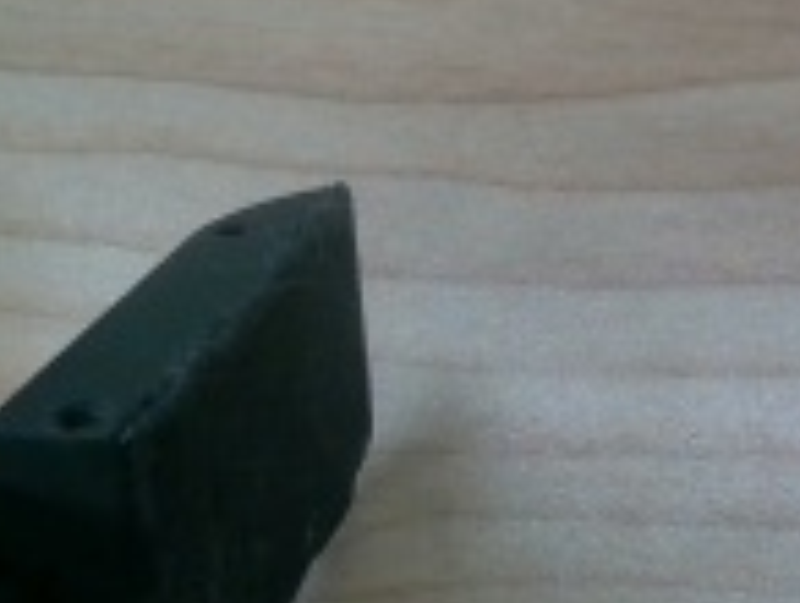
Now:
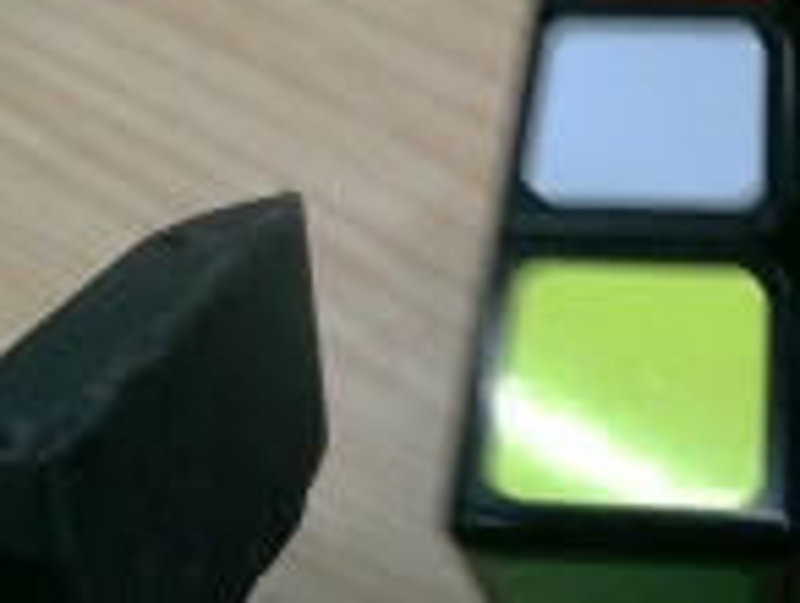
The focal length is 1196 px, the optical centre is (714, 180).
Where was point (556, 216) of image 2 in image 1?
moved
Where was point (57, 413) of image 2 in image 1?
on the gripper
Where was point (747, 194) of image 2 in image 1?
out of view
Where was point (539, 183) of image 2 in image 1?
out of view
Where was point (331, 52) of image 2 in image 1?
out of view
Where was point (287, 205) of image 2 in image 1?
on the gripper
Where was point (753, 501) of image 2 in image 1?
out of view
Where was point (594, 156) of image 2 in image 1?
out of view
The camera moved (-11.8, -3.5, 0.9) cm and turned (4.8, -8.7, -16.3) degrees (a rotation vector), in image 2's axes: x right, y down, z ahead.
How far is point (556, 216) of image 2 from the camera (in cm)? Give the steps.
Same point in image 1: it moved, so can't triangulate
Estimated depth ~ 6.4 cm
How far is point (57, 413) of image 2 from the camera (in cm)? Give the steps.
Same point in image 1: it moves with the camera, so can't triangulate
Estimated depth ~ 6.1 cm
